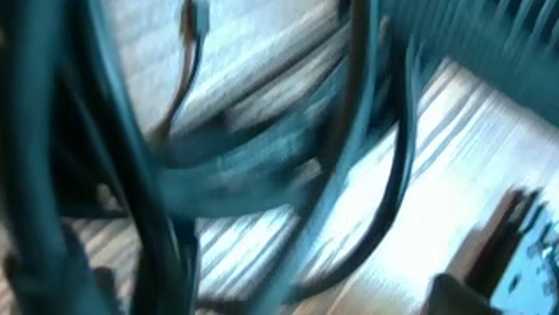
Seen from the camera, which is farther off, the surface at (440, 213) or the surface at (479, 21)?
the surface at (440, 213)
Pick the nearer of the surface at (480, 213) and the surface at (435, 39).
the surface at (435, 39)
Which one is more in the foreground, the surface at (500, 21) or the surface at (127, 55)?
the surface at (500, 21)
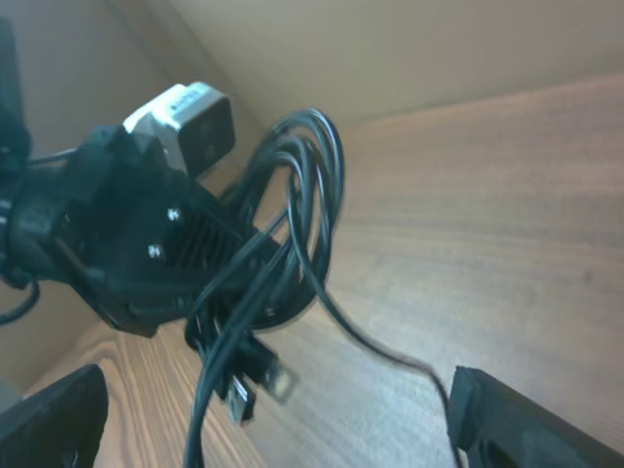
Seen from the camera, which is farther off, the surface at (102, 186) or the surface at (195, 107)?
the surface at (195, 107)
Pick the nearer of the surface at (446, 293) and the surface at (394, 69).
the surface at (446, 293)
Which one is more in the foreground, the surface at (50, 432) or the surface at (454, 278)?
the surface at (50, 432)
